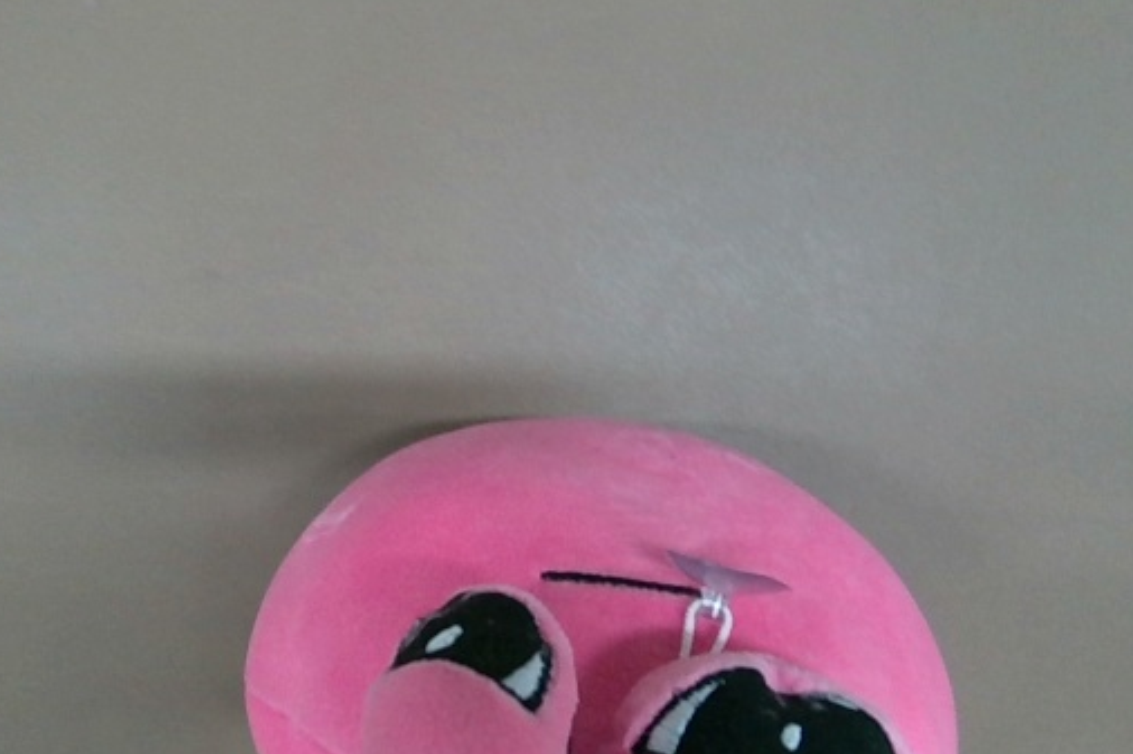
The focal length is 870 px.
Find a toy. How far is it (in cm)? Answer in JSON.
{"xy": [513, 618], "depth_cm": 15.2}
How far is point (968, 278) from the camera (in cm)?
28.8
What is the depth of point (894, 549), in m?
0.299
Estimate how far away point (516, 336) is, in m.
0.290
